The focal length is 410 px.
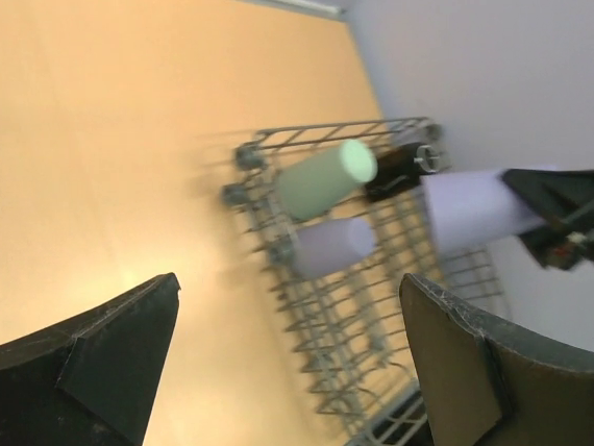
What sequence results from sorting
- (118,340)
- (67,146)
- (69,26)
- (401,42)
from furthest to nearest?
(401,42) → (69,26) → (67,146) → (118,340)

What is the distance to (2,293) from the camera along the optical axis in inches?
14.61

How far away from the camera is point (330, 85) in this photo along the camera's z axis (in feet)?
2.531

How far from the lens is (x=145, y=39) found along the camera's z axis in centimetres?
54.8

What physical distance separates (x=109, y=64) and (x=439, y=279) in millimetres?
664

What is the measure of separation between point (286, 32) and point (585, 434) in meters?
0.777

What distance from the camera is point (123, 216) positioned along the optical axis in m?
0.460

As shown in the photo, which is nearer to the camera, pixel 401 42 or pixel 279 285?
pixel 279 285

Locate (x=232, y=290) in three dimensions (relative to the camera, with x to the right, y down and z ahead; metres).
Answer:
(-0.081, 0.086, 0.517)

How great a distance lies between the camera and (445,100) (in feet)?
2.561

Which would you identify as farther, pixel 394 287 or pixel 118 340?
pixel 394 287

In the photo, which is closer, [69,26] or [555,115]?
[69,26]

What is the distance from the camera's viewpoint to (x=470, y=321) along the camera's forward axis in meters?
0.095

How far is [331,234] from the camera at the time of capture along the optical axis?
517mm

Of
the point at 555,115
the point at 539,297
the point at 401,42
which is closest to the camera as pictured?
the point at 555,115

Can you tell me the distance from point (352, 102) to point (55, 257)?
0.591 meters

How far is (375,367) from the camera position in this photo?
625 millimetres

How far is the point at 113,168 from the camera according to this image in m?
0.469

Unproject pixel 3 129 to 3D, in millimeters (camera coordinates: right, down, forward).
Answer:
(-293, -93, 413)

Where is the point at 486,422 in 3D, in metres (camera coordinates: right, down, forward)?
(0.039, 0.041, 0.080)

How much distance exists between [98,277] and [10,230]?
0.089 metres

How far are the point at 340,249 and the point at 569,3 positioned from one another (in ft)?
1.706

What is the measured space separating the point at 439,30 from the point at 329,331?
0.589 meters
